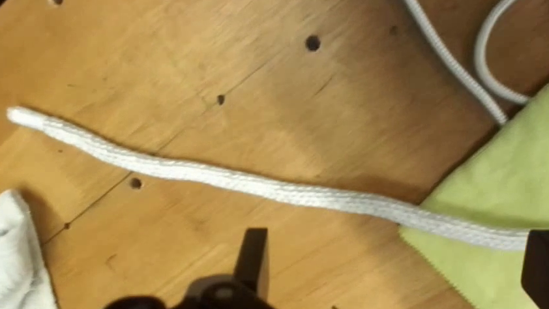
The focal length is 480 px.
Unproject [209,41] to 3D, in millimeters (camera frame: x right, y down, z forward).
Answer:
(-41, -72, 315)

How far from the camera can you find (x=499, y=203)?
28.1 centimetres

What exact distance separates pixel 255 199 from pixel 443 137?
13.0cm

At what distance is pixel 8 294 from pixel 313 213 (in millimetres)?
231

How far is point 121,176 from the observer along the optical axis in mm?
351

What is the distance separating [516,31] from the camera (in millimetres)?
266

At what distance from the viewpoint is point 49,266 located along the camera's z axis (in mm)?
384

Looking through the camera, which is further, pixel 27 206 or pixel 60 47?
pixel 27 206

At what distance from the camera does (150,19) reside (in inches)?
12.68

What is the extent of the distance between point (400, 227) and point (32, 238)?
0.274 metres

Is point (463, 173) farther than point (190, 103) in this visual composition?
No

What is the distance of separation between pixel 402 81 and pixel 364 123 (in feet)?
0.114

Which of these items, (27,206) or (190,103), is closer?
(190,103)

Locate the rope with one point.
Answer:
[279,193]

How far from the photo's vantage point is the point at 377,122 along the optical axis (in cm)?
29.7

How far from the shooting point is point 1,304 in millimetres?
362

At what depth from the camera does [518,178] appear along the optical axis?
0.898ft

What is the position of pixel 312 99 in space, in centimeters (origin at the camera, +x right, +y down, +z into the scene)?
(2.5, -3.5, 30.5)
